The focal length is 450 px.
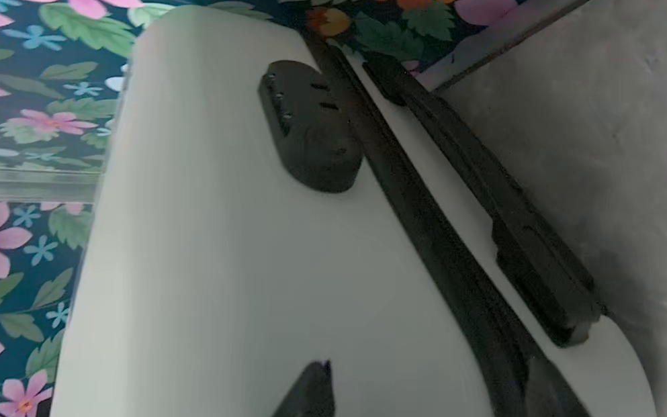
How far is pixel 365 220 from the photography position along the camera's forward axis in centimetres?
18.6

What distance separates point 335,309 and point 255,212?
46 mm

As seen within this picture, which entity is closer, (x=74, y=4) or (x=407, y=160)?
(x=407, y=160)

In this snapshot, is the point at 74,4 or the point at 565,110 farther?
the point at 74,4

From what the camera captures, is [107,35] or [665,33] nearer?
[665,33]

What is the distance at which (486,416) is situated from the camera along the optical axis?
0.146 meters

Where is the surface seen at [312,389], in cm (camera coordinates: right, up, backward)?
(-0.2, -3.0, -9.0)

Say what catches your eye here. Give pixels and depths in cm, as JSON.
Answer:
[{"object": "zip", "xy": [420, 223], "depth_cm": 18.3}]

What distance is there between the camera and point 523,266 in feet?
0.606

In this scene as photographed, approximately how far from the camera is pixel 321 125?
20.4 centimetres

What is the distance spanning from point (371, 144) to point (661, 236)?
0.478ft

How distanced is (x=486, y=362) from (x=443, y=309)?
0.071 feet

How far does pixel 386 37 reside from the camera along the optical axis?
1.141ft

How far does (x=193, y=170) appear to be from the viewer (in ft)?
0.619

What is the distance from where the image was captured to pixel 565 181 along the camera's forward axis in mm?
246

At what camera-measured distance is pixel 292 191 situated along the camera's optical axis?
18.9 centimetres

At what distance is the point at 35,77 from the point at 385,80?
0.324 m

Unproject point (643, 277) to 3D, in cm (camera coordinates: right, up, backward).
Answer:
(15.2, -3.3, -20.6)
